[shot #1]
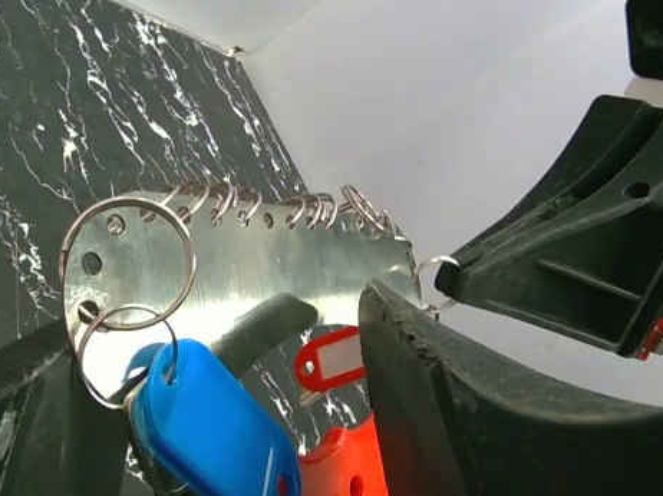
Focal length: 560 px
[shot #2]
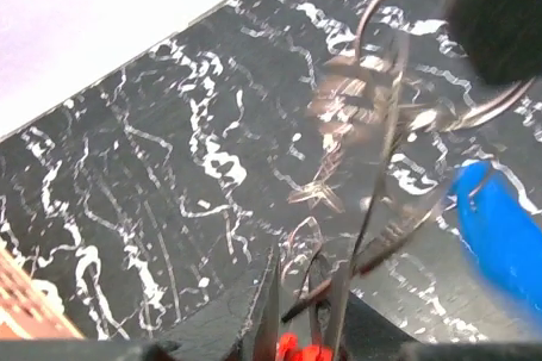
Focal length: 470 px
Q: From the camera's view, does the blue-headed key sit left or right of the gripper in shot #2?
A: Right
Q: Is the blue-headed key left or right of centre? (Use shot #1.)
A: Left
